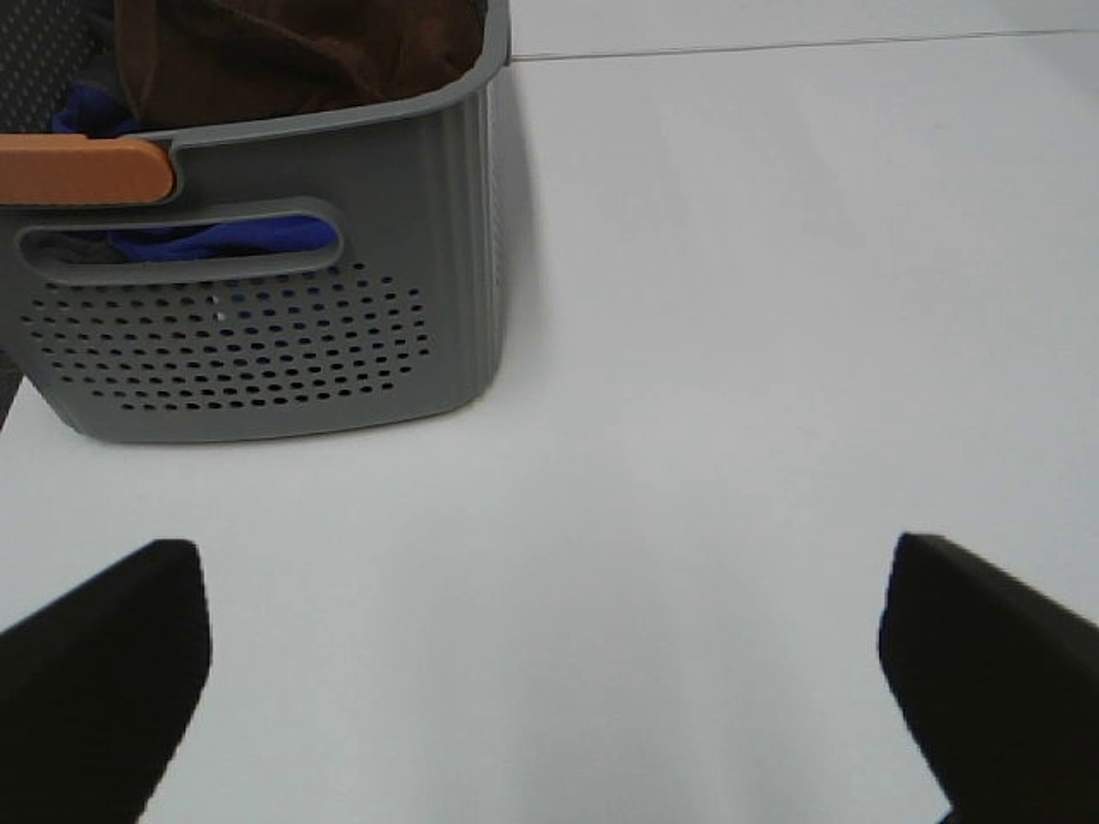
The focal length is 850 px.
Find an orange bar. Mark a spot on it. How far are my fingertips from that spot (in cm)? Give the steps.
Where the fingertips would meet: pixel (545, 597), depth ≈ 12.1 cm
Orange bar: pixel (78, 169), depth ≈ 29.5 cm
Ahead = object depth − fingertip depth = 29.5 − 12.1 = 17.4 cm
Right of the fingertips ≈ -16.1 cm
Down from the fingertips ≈ -10.3 cm
Distance = √(ahead² + right² + down²) = √(17.4² + (-16.1)² + (-10.3)²) = 25.8 cm
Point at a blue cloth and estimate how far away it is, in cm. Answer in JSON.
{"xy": [191, 241], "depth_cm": 35.1}
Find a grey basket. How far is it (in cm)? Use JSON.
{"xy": [260, 344], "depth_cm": 38.3}
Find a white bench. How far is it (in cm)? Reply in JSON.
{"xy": [739, 344], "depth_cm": 48.4}
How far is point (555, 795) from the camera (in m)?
0.333
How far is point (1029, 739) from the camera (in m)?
0.090
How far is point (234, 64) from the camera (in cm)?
50.2
